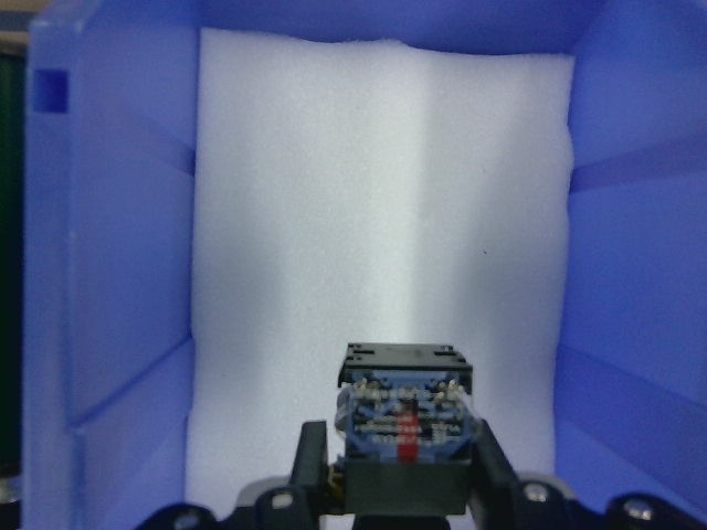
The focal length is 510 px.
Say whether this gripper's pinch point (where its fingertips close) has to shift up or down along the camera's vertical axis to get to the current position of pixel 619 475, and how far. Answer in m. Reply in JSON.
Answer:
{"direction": "down", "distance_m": 0.024}

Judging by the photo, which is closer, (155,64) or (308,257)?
(155,64)

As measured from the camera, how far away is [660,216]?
18.3cm

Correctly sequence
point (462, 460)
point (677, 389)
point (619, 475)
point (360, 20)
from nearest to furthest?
point (462, 460), point (677, 389), point (619, 475), point (360, 20)

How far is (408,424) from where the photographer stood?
0.445ft

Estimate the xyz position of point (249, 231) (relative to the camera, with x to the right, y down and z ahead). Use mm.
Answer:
(-48, -15, 232)

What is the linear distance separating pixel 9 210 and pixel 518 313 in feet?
0.707

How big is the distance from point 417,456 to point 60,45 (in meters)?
0.132

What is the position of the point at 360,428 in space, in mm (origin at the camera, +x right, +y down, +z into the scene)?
(1, 43, 136)

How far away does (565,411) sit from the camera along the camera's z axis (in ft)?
0.779

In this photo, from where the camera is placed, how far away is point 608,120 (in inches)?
8.44

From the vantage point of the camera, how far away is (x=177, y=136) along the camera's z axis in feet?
0.661

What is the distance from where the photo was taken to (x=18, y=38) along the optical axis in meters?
0.248

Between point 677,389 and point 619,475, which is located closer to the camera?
point 677,389

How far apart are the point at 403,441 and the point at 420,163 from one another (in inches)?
5.48

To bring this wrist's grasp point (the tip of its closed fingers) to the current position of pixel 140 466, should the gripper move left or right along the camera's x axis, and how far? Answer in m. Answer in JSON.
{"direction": "left", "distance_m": 0.083}

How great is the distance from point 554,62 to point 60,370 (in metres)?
0.233

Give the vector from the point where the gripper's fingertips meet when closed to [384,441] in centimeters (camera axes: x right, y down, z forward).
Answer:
(-0.4, -1.2, -2.6)

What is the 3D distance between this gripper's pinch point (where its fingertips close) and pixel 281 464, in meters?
0.096

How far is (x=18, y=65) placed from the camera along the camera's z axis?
0.609ft

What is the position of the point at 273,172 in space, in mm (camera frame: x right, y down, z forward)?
(-37, -42, 232)

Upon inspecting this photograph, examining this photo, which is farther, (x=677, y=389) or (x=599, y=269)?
(x=599, y=269)

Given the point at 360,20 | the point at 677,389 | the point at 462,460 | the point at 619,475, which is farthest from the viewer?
the point at 360,20

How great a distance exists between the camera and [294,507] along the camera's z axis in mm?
109

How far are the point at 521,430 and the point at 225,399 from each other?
0.140 metres

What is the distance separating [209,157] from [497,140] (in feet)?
0.432

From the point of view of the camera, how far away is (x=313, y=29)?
0.227 m
